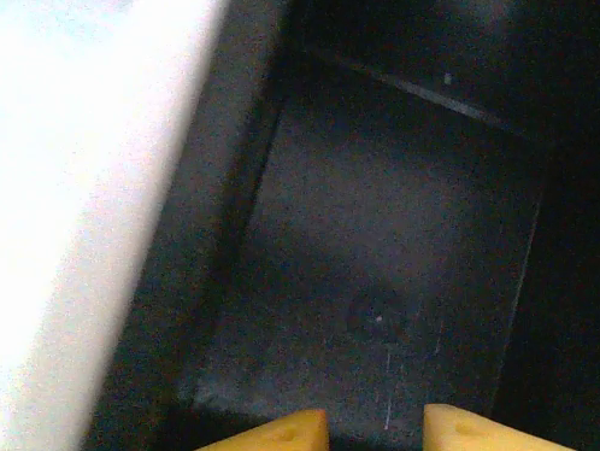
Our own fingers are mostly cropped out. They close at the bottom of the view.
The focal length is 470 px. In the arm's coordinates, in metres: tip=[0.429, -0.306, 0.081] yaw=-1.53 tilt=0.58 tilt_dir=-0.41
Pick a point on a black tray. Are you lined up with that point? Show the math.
Black tray: pixel (375, 234)
Spot straight below the gripper: (326, 379)
Error right in the picture ≈ 0.017 m
Error up in the picture ≈ 0.046 m
Picture right, in the arm's axes = (cos(yaw), sin(yaw)) = (cos(-1.53), sin(-1.53)) = (0.041, -0.999)
Picture up, in the arm's axes = (-sin(yaw), cos(yaw)) = (0.999, 0.041)
Move = error right × picture right + error up × picture up = 0.017 × (0.041, -0.999) + 0.046 × (0.999, 0.041) = (0.047, -0.015) m
Target = tip + move = (0.429, -0.306) + (0.047, -0.015) = (0.476, -0.321) m
Length of the move = √(0.047² + (-0.015)²) = 0.049 m
Lined up (within 0.02 m)? 0.049 ≥ 0.02, so no
